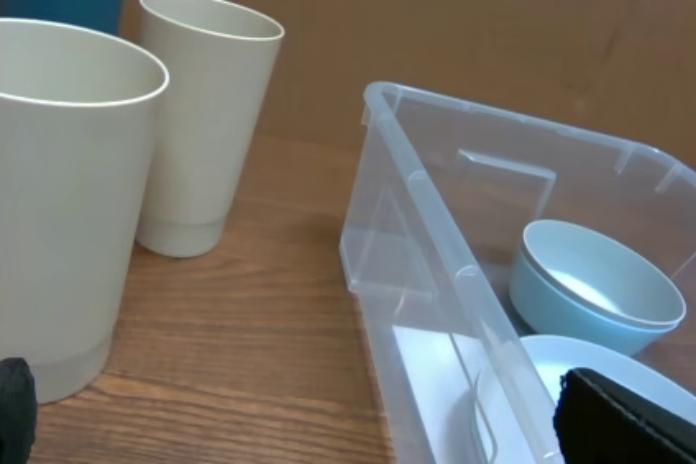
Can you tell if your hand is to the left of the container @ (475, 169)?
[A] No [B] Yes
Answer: [B]
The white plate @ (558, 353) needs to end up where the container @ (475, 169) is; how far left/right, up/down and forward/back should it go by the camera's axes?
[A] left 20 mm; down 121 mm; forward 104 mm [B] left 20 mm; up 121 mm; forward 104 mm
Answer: [B]
